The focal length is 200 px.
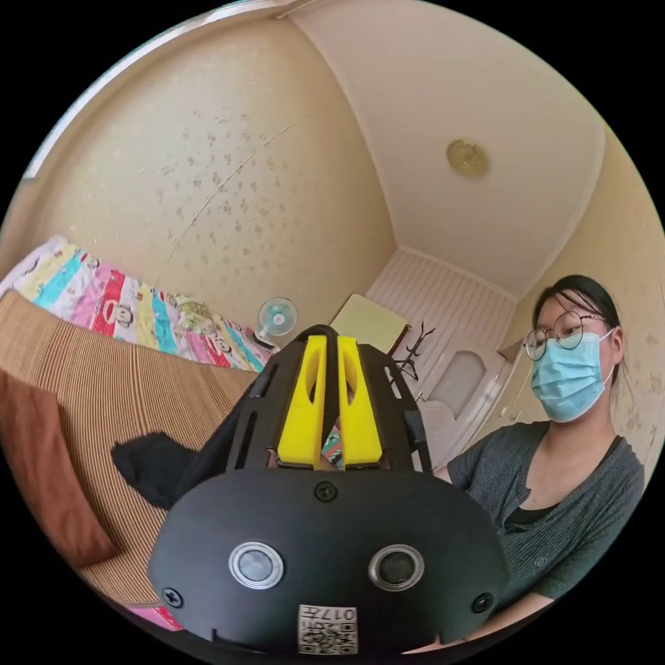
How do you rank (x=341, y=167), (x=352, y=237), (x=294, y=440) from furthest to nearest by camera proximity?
(x=352, y=237) → (x=341, y=167) → (x=294, y=440)

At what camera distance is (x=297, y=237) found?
165.3cm

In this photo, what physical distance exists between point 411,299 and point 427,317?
35.7 cm

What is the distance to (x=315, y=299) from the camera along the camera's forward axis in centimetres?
229.8

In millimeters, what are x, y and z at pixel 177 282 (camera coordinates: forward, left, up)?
(1131, 1158, 419)

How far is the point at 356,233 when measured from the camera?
2.111m

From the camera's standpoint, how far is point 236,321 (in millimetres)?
1689

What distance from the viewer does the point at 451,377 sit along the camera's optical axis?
2.370 m

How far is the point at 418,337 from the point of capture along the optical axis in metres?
2.565

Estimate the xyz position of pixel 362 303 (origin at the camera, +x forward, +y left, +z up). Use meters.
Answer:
(2.657, -0.389, 0.496)

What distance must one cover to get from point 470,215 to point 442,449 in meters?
2.889

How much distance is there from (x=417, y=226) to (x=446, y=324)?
1400mm

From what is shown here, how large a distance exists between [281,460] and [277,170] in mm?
1756

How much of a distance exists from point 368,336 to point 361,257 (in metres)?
1.047

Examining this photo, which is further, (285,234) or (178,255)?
(285,234)

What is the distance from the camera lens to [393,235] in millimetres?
2626

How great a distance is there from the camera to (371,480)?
0.048 m

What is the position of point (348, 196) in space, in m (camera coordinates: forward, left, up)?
(1.707, -0.140, 1.472)

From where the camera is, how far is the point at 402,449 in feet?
0.203

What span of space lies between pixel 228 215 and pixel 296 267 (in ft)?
2.788

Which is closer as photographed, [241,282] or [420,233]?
[241,282]

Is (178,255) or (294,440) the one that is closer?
(294,440)

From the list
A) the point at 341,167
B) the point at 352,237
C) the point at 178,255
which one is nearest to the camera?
the point at 178,255
